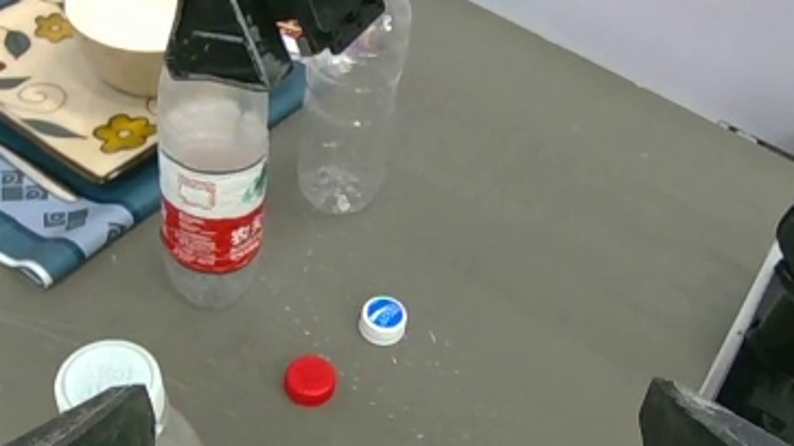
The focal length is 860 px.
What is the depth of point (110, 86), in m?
0.666
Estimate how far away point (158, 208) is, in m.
0.612
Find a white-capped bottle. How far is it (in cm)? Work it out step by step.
Position in the image: (213, 127)
Opposite edges: (160, 190), (265, 190)
Apparent size = 265 - 160 = 105 px
Physical size: about 6.0 cm
Distance = focal length * physical size / apparent size = 860 * 6.0 / 105 = 49.1 cm
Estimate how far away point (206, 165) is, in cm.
46.5
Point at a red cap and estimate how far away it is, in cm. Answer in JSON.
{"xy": [311, 381], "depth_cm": 53.1}
